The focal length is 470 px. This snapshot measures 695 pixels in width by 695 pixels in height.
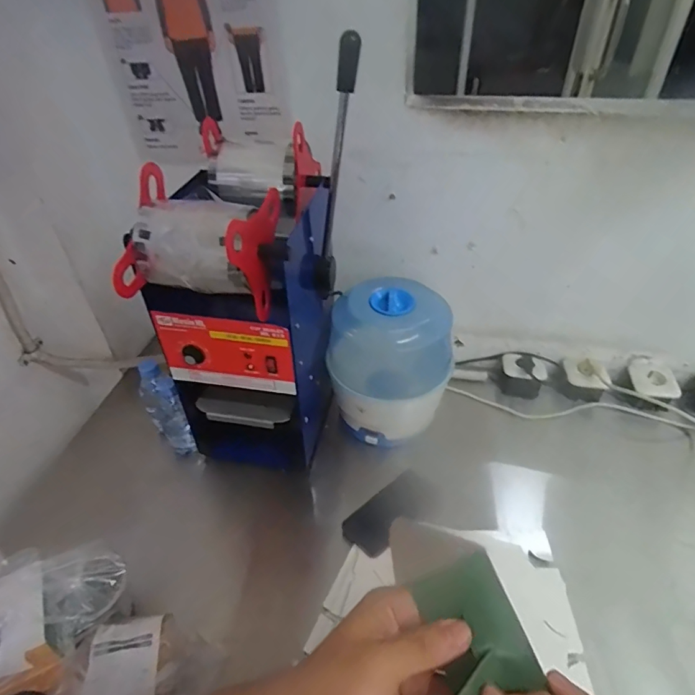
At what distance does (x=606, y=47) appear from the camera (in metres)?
1.993

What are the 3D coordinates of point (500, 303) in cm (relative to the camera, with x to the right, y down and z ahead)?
(30.6, -8.8, 93.8)

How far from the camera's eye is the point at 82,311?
3.279 feet

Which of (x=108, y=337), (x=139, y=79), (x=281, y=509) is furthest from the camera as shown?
(x=108, y=337)

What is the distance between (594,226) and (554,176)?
0.419 feet

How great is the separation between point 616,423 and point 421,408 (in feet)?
1.313

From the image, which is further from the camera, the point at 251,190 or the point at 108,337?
the point at 108,337

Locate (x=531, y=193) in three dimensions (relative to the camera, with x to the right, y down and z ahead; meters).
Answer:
(0.308, -0.259, 0.785)

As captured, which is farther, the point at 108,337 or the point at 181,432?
the point at 108,337

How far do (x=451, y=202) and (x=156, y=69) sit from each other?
53.5cm

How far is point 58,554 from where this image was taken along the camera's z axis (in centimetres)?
58.6

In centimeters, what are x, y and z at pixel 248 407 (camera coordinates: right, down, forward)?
(-16.1, 9.7, 75.9)

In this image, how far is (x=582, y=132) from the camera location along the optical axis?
2.303ft

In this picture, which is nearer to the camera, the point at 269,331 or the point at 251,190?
the point at 269,331

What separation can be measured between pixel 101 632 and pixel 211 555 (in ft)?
1.018

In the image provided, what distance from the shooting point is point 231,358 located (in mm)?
666

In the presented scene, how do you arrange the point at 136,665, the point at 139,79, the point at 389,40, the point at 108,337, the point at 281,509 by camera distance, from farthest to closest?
the point at 108,337, the point at 281,509, the point at 139,79, the point at 389,40, the point at 136,665

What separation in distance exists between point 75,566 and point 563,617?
0.641 m

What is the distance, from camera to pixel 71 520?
2.525 feet

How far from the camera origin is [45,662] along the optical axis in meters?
0.531

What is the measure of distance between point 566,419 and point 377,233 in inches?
20.67

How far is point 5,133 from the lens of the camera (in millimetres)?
582

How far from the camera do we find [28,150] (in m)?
0.637
